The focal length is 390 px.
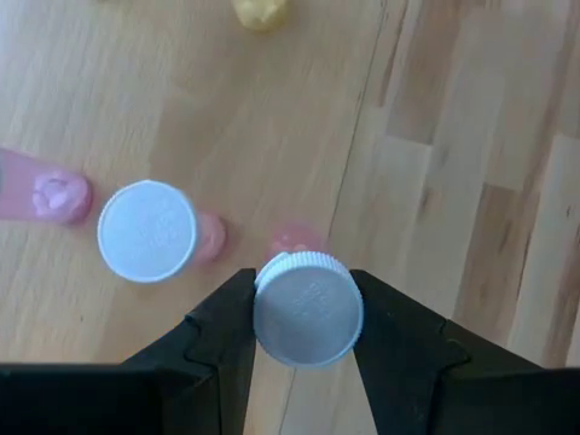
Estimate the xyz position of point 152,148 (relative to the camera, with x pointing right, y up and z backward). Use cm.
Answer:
(-5.7, 2.9, -16.0)

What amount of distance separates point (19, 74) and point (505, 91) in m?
0.322

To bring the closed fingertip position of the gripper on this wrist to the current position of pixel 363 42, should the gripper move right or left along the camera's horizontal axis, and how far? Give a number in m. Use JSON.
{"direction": "right", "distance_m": 0.024}

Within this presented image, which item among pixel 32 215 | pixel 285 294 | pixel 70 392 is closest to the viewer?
pixel 70 392

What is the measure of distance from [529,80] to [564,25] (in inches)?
2.01

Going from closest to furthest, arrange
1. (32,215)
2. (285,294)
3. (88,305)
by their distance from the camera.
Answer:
(285,294) → (32,215) → (88,305)

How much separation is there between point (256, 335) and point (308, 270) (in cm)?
1.9

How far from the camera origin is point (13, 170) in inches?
4.48

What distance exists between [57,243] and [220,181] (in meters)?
0.073

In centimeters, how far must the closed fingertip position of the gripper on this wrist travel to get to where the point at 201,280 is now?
6.3

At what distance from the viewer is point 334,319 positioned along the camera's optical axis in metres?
0.089

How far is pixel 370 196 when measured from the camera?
30.7 cm

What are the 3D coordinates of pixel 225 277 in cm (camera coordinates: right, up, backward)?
(-2.6, -2.4, -15.7)

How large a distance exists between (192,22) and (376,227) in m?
0.200

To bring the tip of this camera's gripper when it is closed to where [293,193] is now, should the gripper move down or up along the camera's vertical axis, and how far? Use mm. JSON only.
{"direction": "up", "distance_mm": 29}

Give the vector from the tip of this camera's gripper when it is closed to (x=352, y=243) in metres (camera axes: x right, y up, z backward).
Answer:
(0.042, 0.000, -0.195)

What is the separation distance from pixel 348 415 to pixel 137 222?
0.857ft

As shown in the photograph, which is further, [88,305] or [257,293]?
[88,305]

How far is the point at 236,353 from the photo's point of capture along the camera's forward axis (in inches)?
2.81

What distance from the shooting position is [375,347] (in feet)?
0.276

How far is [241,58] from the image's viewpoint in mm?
162

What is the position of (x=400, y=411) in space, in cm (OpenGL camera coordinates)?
(2.0, -3.6, -7.3)

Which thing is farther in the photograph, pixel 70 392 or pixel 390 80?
pixel 390 80

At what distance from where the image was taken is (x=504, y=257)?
303mm

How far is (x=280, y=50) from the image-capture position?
0.162m

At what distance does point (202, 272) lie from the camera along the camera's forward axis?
0.157 metres

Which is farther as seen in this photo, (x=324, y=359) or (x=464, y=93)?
(x=464, y=93)
